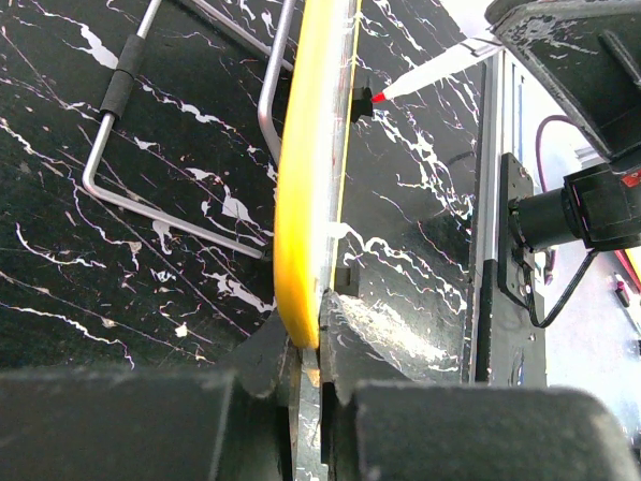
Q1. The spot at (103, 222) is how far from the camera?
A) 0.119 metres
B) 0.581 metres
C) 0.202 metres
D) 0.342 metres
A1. C

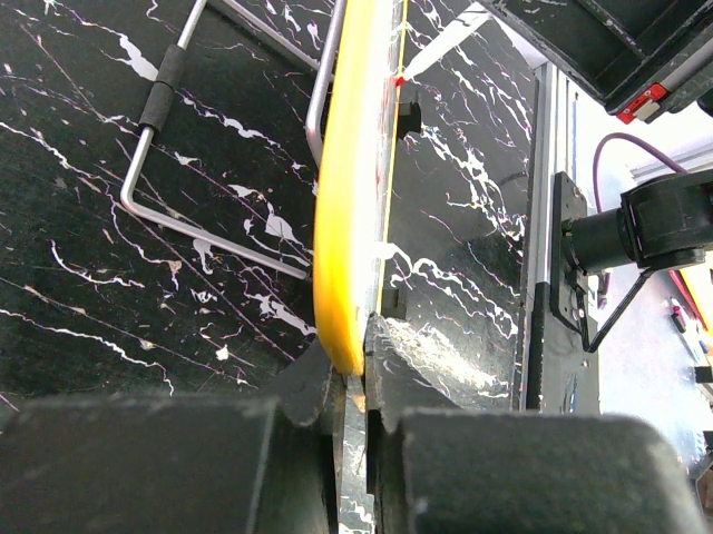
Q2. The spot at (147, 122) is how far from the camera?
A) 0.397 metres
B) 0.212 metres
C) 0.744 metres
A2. B

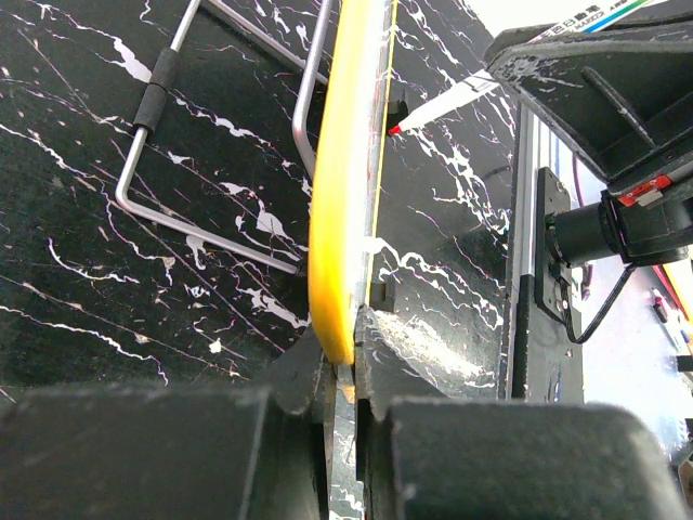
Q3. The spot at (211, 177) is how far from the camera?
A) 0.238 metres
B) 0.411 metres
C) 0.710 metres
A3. A

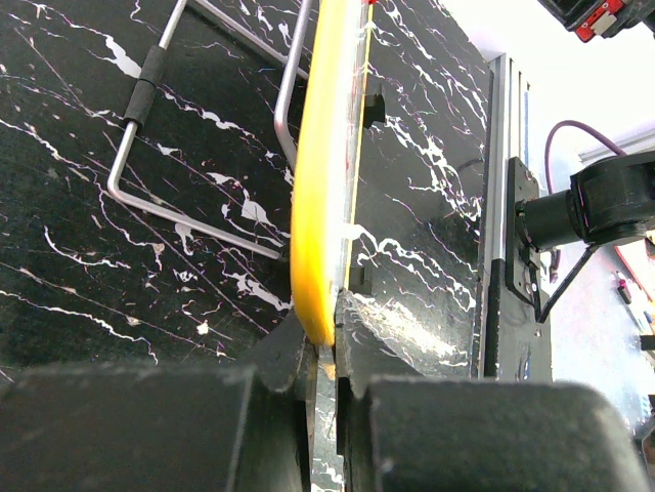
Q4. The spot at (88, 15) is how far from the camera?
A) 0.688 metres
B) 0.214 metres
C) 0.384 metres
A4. B

